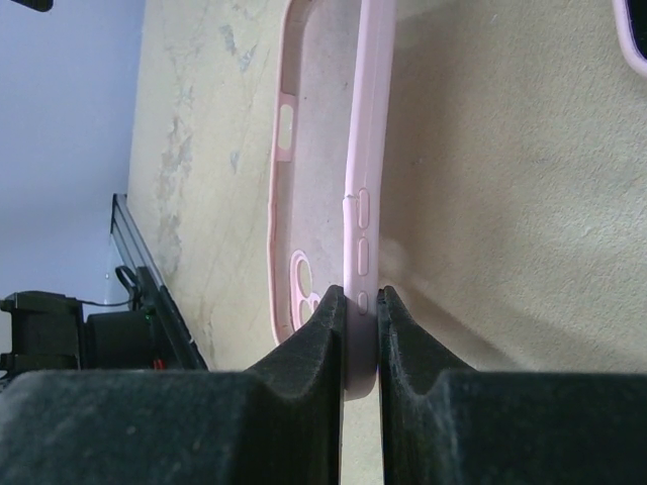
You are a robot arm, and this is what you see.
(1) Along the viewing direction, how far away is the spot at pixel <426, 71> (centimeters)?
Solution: Its depth is about 17.5 cm.
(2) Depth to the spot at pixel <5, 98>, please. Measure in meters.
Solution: 0.559 m, roughly.
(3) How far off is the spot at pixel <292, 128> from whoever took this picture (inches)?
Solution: I'd say 7.4 in.
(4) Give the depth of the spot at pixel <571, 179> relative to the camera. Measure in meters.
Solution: 0.126 m from the camera.
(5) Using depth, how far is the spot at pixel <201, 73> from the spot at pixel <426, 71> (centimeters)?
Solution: About 27.0 cm, straight-line.
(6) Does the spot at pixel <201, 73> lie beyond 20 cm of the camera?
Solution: Yes
